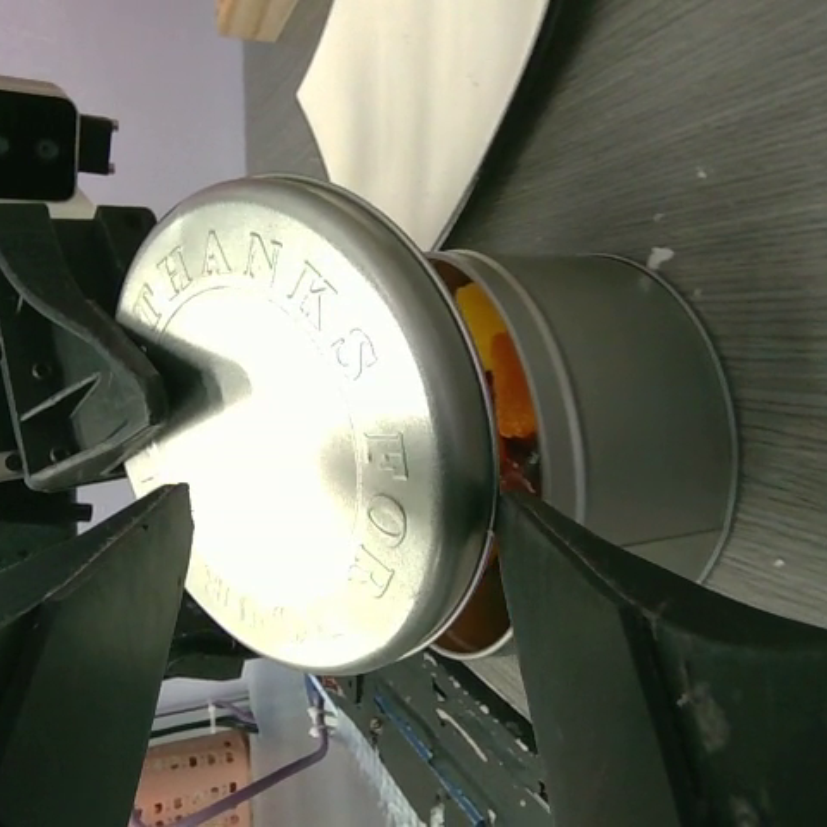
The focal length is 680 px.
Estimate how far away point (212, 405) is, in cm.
17.8
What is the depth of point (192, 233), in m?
0.169
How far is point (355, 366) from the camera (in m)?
0.144
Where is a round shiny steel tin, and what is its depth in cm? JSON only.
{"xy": [329, 443], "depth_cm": 15.3}
